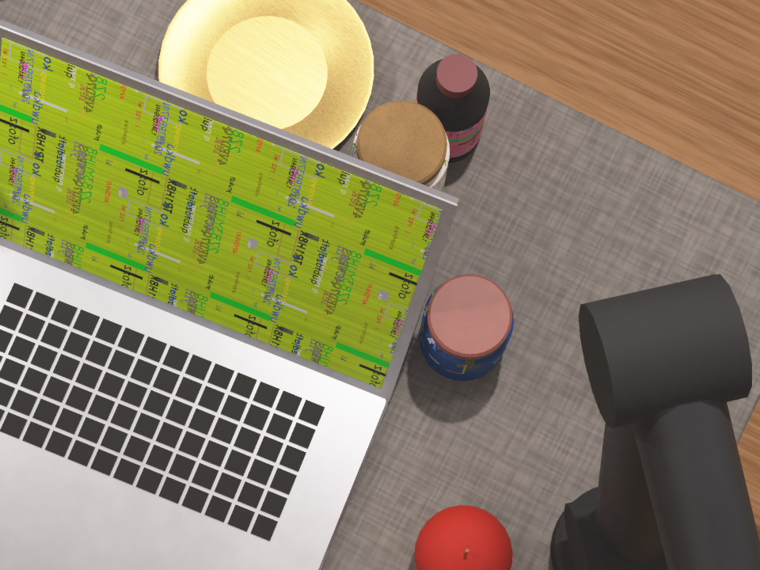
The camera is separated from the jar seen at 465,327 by 130 centimeters.
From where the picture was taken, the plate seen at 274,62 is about 144 centimeters away.
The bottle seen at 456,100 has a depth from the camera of 131 centimeters.
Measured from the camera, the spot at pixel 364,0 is 221 centimeters away.
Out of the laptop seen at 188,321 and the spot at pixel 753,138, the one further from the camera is the spot at pixel 753,138.
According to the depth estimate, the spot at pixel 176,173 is 128 centimeters from the camera.
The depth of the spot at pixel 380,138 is 129 centimeters.
